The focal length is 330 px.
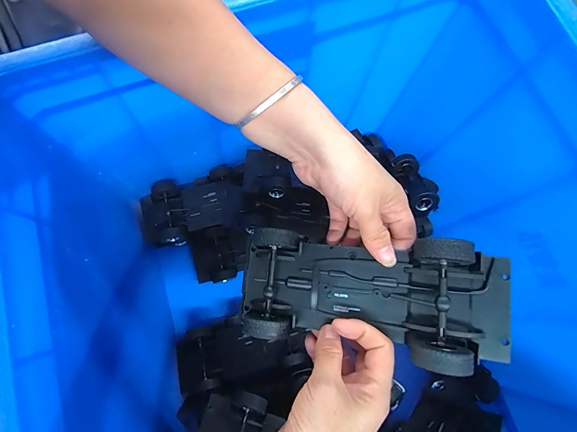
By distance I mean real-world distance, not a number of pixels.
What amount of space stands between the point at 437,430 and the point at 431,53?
481 mm

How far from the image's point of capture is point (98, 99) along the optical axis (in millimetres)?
295

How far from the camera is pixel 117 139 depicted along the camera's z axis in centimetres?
36.5

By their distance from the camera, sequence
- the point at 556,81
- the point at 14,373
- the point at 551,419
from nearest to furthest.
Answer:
1. the point at 14,373
2. the point at 556,81
3. the point at 551,419

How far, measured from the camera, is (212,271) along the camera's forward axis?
532mm

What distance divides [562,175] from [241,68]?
0.320 meters

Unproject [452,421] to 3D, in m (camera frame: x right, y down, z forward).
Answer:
(0.212, 0.269, 0.444)

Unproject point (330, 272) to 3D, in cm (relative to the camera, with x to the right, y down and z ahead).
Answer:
(3.2, 4.6, 26.7)

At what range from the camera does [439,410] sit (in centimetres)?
45.9

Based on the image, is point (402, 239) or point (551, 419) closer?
point (402, 239)

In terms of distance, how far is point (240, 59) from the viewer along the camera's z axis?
213 millimetres

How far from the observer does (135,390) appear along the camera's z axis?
357 millimetres

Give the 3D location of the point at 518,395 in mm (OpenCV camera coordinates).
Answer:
(312, 246, 471)

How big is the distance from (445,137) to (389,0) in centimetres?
19.1

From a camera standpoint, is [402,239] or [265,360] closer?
[402,239]

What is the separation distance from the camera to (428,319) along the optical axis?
0.808ft

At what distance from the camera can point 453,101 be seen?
0.413m

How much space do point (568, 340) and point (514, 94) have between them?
27.1cm

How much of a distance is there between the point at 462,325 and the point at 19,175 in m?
0.361

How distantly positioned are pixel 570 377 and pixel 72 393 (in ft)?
1.652

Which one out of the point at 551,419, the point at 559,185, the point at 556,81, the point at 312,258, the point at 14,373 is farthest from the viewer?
the point at 551,419

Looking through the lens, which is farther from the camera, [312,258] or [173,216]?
[173,216]

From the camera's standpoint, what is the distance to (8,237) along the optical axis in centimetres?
22.1
